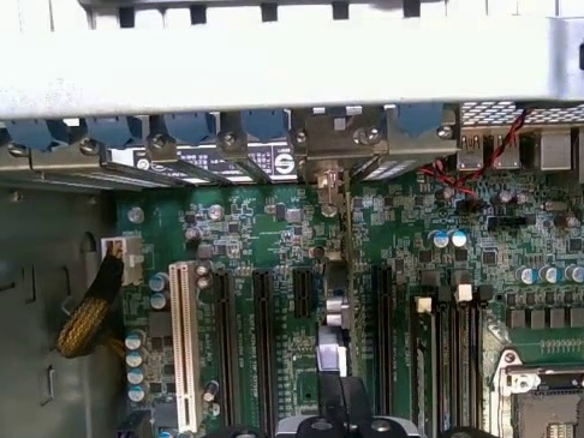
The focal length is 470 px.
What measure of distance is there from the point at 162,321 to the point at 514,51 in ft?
0.674

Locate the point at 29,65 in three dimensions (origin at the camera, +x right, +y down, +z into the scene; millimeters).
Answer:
(-51, -30, 94)

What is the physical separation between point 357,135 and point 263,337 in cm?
14.2

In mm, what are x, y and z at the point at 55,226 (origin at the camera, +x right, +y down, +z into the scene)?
(-101, 3, 204)

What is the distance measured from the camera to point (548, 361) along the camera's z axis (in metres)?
0.241

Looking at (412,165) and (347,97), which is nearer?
(347,97)

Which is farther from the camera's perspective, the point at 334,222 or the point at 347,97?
the point at 334,222

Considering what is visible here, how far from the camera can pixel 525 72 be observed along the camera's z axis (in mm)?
93

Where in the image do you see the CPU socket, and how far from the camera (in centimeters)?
(558, 414), 24.0 centimeters

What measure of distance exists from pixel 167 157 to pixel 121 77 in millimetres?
46

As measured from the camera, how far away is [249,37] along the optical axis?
0.094 metres

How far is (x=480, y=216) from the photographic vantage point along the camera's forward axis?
242 mm

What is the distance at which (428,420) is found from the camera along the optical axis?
0.791 ft

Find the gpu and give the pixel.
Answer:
(332, 319)

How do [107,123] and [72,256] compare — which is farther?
[72,256]

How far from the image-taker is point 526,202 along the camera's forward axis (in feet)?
0.764

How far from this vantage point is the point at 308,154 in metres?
0.135

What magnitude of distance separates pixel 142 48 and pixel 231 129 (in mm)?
44

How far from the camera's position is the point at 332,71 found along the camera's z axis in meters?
0.094
